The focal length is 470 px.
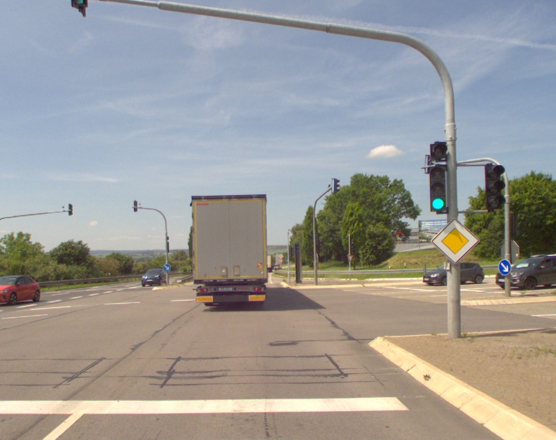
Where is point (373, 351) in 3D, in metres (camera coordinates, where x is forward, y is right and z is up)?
(8.18, 1.64, -2.29)

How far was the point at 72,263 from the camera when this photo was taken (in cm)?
5483

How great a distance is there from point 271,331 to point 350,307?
7073mm

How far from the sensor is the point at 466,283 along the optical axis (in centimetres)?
3285

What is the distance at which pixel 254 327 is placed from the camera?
1166 cm

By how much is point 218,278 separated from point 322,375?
30.4 ft

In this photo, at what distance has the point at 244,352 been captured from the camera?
814 centimetres

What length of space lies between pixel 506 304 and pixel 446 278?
529 inches

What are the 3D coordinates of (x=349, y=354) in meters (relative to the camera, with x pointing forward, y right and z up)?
(7.87, 1.18, -2.26)

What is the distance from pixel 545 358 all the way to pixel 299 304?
40.8 feet

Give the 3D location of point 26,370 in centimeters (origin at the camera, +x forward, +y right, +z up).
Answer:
(666, -387, -228)

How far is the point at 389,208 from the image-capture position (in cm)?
6649

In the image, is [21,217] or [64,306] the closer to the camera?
[64,306]

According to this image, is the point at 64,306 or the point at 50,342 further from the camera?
the point at 64,306

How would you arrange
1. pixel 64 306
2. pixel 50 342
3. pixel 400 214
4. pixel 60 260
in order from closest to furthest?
pixel 50 342 → pixel 64 306 → pixel 60 260 → pixel 400 214

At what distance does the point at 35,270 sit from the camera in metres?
51.5

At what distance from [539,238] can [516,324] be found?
46225 millimetres

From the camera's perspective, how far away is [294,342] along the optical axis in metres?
9.20

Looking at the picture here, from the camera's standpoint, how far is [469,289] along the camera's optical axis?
26734mm

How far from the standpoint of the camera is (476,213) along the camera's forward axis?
57.7 meters

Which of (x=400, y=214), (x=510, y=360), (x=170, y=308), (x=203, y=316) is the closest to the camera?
(x=510, y=360)

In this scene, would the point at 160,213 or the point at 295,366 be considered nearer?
the point at 295,366

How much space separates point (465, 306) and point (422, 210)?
53.4m
